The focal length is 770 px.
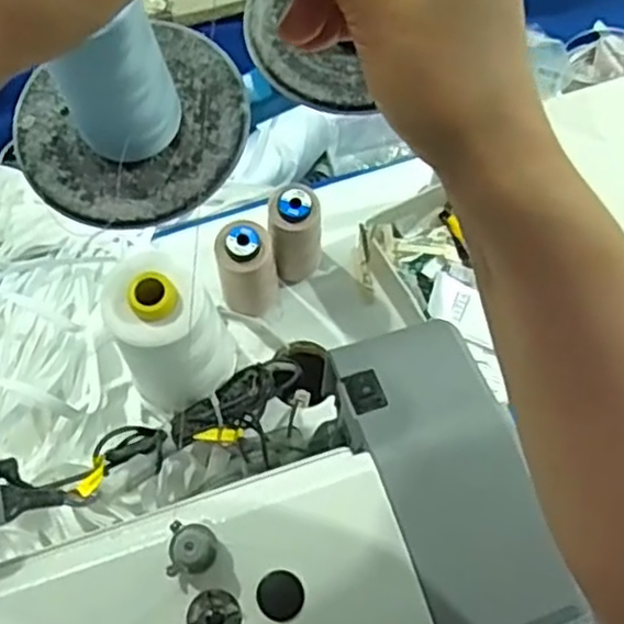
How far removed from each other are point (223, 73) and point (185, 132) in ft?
0.126

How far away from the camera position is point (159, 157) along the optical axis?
1.299ft

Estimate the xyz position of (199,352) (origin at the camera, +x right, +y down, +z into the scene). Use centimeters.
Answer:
(-8.1, 2.9, 55.7)

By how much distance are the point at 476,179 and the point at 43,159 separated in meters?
0.243

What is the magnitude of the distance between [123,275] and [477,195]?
330mm

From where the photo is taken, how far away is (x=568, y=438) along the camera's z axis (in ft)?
0.944

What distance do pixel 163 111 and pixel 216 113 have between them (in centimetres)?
3.7

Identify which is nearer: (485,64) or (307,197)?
(485,64)

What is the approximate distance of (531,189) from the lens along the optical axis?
24.0 centimetres

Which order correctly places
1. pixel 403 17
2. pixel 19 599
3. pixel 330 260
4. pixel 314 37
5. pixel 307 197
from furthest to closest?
pixel 330 260 > pixel 307 197 > pixel 19 599 > pixel 314 37 > pixel 403 17

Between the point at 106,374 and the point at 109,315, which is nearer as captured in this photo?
the point at 109,315

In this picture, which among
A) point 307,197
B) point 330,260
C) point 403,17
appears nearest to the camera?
point 403,17

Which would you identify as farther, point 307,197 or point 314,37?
point 307,197

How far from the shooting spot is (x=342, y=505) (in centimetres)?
41.8

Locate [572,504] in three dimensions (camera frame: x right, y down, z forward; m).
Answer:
(0.100, 0.074, 0.300)

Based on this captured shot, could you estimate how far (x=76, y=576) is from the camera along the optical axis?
1.326 feet

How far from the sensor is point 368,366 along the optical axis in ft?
1.538

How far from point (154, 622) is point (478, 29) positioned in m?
0.319

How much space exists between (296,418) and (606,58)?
592mm

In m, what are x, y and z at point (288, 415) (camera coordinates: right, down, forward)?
(-0.020, 0.088, 0.662)

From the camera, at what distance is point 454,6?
9.11 inches

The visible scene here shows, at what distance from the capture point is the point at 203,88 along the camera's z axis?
15.99 inches

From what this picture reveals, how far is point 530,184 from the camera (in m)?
0.239
